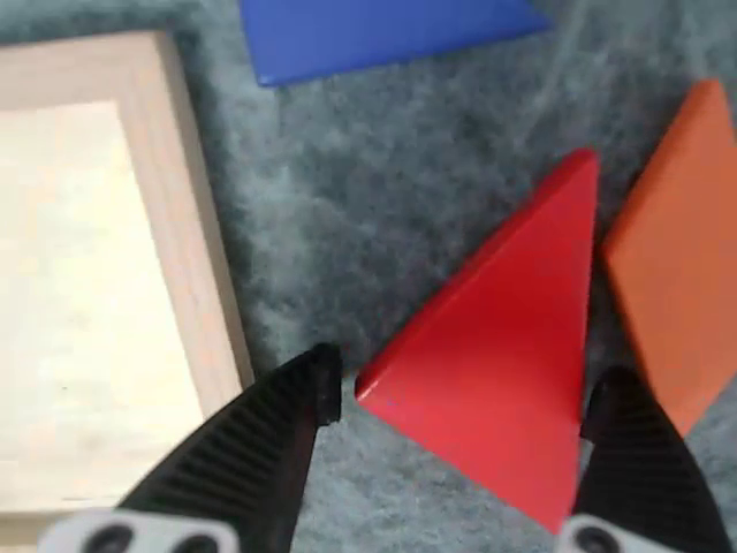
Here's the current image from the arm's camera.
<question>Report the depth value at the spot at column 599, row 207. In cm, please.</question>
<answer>10.4</answer>
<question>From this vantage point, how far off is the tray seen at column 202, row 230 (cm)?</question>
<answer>10.0</answer>
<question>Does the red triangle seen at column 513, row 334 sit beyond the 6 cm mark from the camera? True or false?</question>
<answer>true</answer>
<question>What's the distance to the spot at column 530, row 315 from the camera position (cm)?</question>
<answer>10.5</answer>
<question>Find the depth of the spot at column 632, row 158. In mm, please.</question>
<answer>100</answer>
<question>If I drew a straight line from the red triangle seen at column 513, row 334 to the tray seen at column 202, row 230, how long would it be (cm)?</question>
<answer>6.5</answer>
